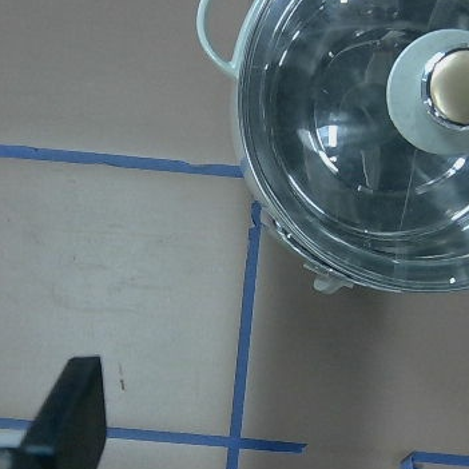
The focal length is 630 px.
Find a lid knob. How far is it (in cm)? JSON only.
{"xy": [466, 82], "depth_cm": 31.9}
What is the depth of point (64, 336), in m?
0.54
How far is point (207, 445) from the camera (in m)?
0.55
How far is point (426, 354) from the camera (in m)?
0.54
